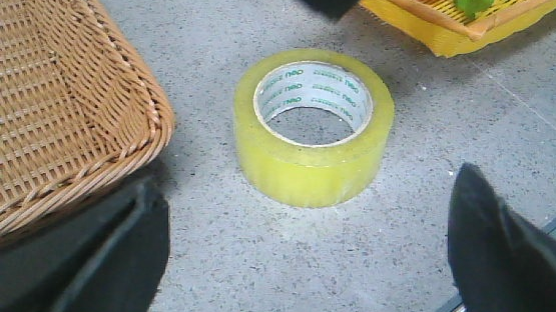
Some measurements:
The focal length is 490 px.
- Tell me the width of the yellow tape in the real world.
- 10.2cm.
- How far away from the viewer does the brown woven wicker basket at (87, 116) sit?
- 35.1cm.
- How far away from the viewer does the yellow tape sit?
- 30.5cm.
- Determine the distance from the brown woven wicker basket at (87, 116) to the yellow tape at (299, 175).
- 16.2cm.
